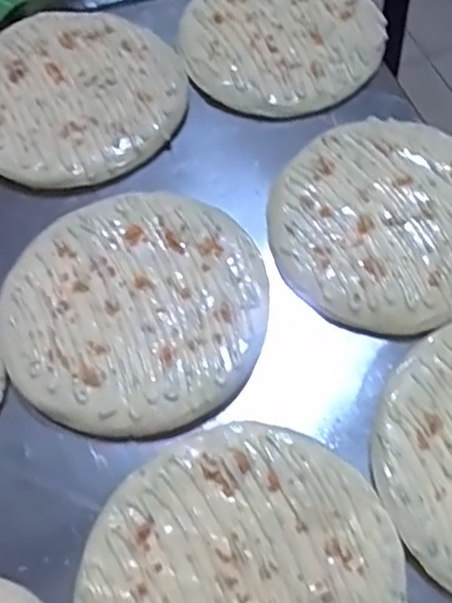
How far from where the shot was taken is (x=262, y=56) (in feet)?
2.004

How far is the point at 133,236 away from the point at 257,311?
4.86 inches

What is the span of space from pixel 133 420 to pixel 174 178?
0.227 meters

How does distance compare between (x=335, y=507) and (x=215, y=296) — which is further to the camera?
(x=215, y=296)

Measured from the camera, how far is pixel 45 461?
491 millimetres

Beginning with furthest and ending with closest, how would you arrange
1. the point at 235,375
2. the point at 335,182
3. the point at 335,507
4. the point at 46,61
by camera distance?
1. the point at 46,61
2. the point at 335,182
3. the point at 235,375
4. the point at 335,507

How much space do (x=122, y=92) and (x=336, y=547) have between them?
0.432 meters

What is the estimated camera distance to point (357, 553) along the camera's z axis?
411mm

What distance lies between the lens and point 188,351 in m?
0.488

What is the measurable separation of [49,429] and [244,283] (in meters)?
0.177

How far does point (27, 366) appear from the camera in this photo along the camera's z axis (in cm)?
49.5

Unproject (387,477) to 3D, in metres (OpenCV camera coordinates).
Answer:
(0.109, 0.118, 0.432)

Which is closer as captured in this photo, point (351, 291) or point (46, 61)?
point (351, 291)

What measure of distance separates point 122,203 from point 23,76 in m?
0.182

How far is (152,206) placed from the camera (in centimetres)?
54.9

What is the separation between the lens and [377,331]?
1.613 feet

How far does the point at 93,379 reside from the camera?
483 mm

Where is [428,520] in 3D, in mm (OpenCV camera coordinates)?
(132, 142, 415)

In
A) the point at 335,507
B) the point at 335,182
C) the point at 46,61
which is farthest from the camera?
the point at 46,61

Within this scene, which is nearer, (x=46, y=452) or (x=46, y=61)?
(x=46, y=452)

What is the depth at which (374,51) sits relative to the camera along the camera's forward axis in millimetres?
598

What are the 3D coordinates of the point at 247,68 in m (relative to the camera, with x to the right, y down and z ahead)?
(0.022, -0.219, 0.605)

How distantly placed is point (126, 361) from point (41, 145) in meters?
0.223
